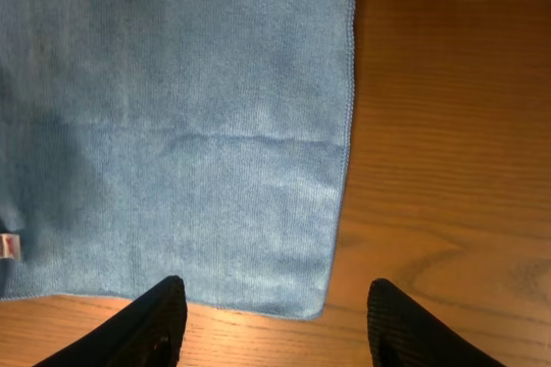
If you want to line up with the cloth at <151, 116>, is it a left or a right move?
left
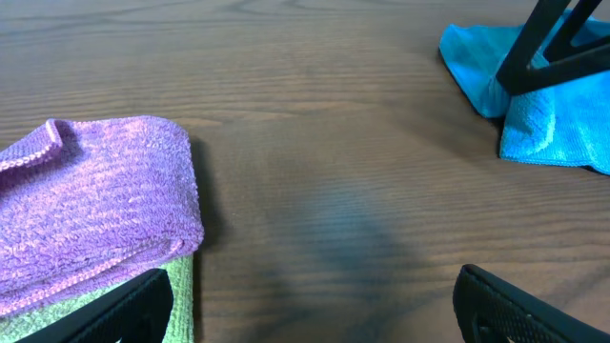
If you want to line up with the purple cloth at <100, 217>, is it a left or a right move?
left
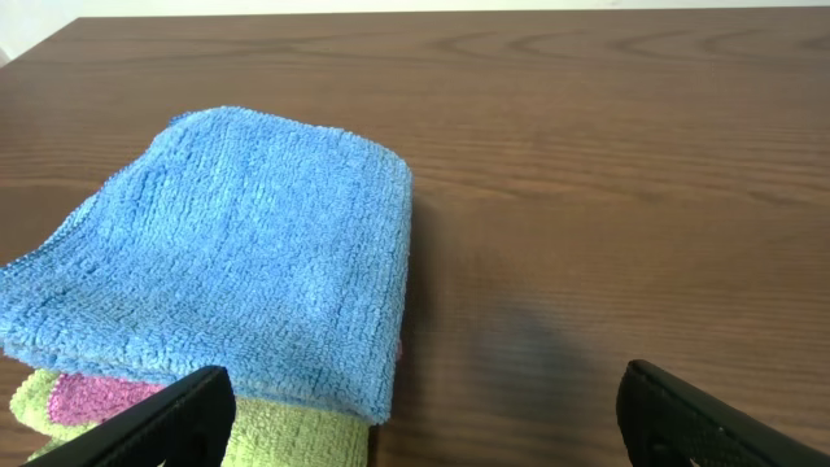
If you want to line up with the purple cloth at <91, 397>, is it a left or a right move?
left
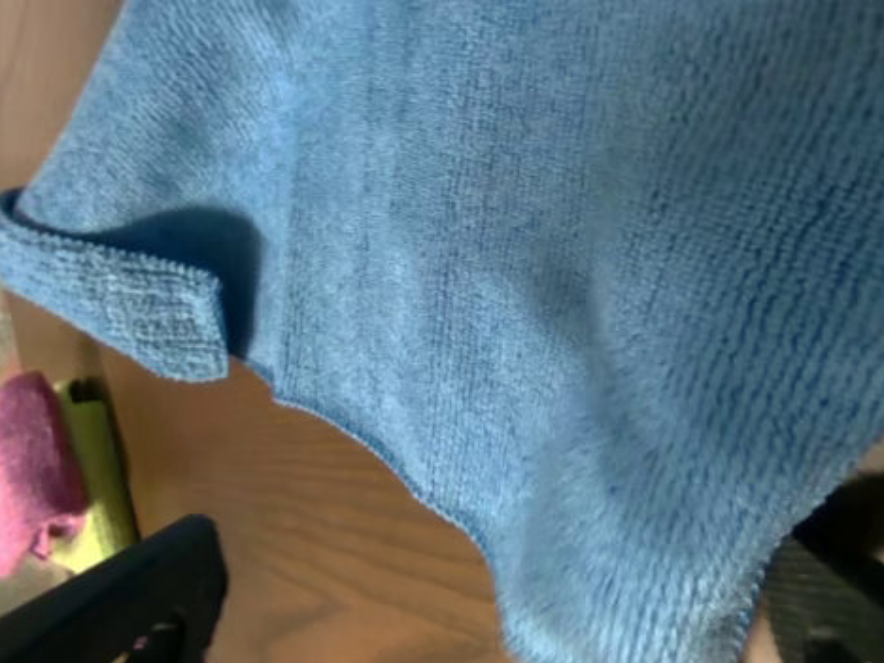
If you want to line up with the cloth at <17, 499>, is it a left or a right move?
left
